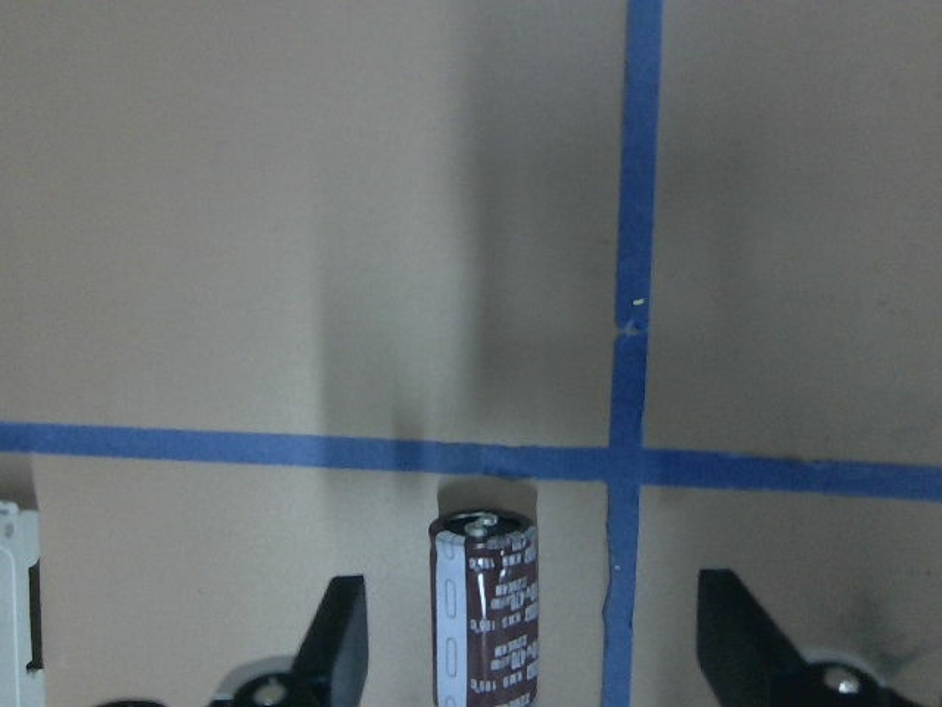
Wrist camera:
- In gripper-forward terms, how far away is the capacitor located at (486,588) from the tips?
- 20 mm or so.
